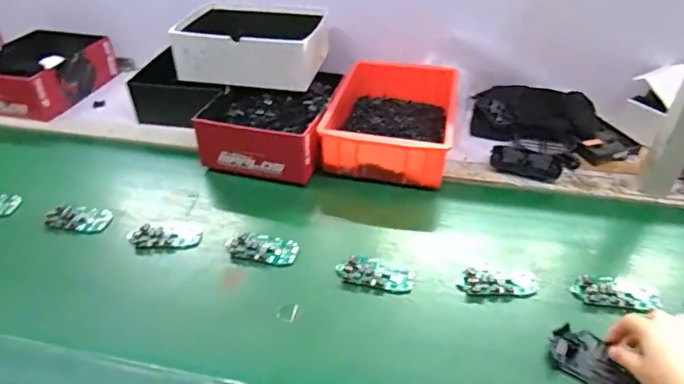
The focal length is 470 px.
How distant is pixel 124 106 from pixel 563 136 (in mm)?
864

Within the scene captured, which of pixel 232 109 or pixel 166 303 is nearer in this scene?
pixel 166 303

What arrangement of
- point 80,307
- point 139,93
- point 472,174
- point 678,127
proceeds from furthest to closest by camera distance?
point 139,93
point 472,174
point 678,127
point 80,307

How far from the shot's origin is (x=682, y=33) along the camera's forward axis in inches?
31.55

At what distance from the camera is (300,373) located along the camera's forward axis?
1.677ft

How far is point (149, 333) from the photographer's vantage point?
54.9 cm

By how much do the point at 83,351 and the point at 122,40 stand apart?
1.114 metres

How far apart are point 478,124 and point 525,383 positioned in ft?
1.663

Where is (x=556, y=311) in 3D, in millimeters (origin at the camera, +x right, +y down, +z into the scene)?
(256, 143, 562)

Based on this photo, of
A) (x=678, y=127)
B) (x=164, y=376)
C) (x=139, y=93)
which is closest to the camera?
(x=164, y=376)

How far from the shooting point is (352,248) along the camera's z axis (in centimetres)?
64.7

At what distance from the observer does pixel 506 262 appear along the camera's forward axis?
0.640 metres

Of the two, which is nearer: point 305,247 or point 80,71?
point 305,247

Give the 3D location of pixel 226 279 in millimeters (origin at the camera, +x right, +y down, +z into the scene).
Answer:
(-152, 115, 618)

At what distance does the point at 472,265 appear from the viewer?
0.629 meters

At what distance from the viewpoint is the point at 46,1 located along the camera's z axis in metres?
1.237

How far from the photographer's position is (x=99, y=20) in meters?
1.327

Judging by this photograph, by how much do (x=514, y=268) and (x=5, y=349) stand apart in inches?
24.25

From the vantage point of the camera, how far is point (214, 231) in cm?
68.1

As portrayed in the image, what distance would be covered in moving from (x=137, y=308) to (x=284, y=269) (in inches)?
7.35

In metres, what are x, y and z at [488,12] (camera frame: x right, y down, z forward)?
(0.291, -0.358, 0.936)

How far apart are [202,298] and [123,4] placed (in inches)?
42.18

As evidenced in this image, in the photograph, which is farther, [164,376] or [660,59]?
[660,59]
